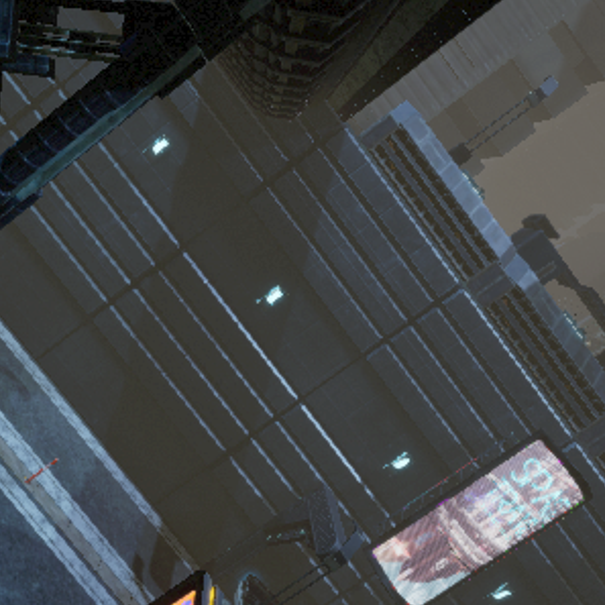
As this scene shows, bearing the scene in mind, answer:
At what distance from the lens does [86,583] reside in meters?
15.0

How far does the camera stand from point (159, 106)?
741 inches

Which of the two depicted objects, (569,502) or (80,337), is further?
(569,502)

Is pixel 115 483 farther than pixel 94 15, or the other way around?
pixel 115 483

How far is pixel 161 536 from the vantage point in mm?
20067

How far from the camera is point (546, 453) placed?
848 inches

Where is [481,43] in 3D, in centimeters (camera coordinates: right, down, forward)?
(774, -1157, 2996)

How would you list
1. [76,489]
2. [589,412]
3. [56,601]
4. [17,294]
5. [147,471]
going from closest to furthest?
[56,601] < [76,489] < [17,294] < [147,471] < [589,412]

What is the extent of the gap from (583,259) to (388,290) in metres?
43.1

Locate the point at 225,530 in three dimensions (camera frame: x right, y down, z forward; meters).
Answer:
(-2.65, 7.36, 21.16)

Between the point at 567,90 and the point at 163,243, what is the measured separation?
2384cm

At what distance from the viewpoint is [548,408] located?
21079mm

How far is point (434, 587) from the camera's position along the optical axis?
71.5 feet

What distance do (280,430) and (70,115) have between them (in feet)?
52.0

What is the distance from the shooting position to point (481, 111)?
33.4m

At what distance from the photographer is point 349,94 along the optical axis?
55.2ft

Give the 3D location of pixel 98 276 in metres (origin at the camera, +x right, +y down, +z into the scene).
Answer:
(-6.31, -0.82, 19.26)

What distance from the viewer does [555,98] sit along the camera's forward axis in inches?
1324

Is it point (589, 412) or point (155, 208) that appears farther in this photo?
point (589, 412)

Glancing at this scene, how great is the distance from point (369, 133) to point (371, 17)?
34.2ft

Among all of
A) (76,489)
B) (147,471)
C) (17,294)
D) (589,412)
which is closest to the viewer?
(76,489)

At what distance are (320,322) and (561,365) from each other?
758cm

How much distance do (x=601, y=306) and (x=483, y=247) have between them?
6.08 metres
